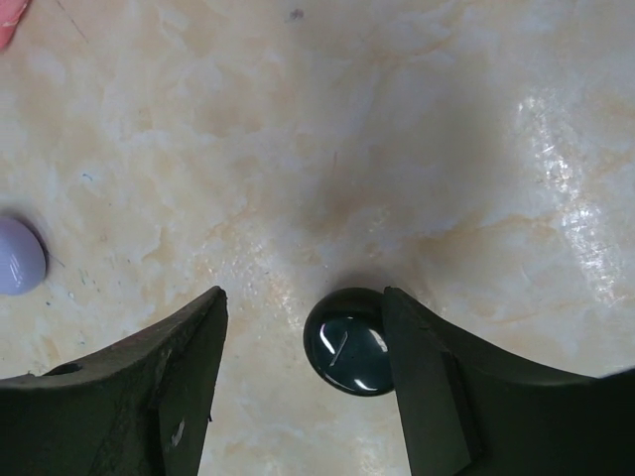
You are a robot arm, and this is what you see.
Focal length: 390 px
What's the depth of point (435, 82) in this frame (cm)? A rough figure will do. 14 centimeters
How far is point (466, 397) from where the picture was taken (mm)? 70 millimeters
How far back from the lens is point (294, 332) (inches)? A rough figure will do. 8 inches
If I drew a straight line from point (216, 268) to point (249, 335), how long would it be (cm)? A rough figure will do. 4 centimeters
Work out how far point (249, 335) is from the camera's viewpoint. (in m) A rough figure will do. 0.20 meters
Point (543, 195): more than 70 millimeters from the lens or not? yes
